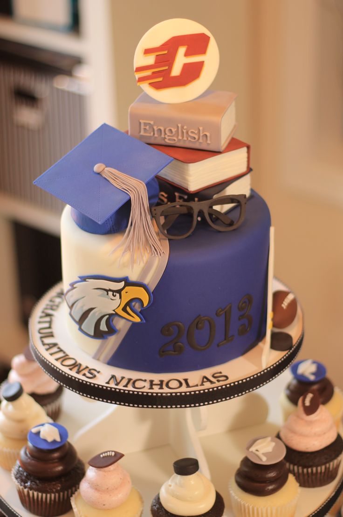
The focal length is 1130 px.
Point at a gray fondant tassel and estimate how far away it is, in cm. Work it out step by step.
Location: (138, 218)
Edge pixels: (118, 170), (147, 254)
Size in the image = sqrt((147 - 118)**2 + (254 - 170)**2) = 89 px
Real size ~ 8.4 cm
Depth = focal length * real size / size in the image = 1130 * 8.4 / 89 = 106.7 cm
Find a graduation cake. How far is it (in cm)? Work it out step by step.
Location: (164, 226)
Edge pixels: (159, 371), (174, 19)
Size in the image = sqrt((174 - 159)**2 + (371 - 19)**2) = 352 px
Real size ~ 34.3 cm
Depth = focal length * real size / size in the image = 1130 * 34.3 / 352 = 110.1 cm
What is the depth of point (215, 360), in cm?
112.7
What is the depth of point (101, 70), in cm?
151.4
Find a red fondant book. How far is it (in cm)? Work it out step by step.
Location: (205, 165)
Edge pixels: (160, 171), (249, 159)
Size in the image = sqrt((249 - 160)**2 + (171 - 159)**2) = 90 px
Real size ~ 8.8 cm
Depth = focal length * real size / size in the image = 1130 * 8.8 / 90 = 110.5 cm
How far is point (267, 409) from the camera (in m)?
1.284
